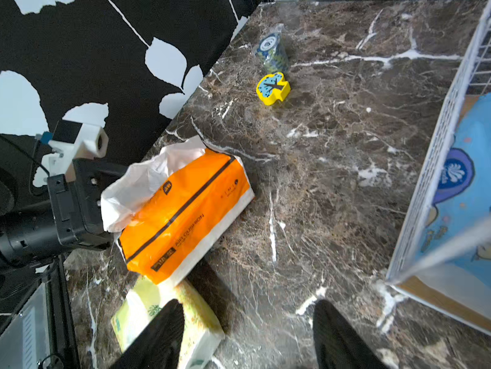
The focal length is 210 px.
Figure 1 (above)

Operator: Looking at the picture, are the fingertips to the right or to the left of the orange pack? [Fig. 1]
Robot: right
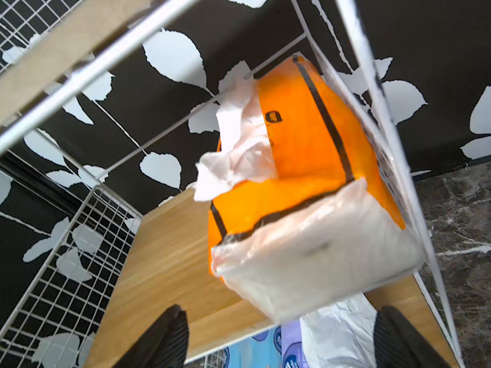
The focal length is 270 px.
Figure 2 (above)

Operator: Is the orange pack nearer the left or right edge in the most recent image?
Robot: right
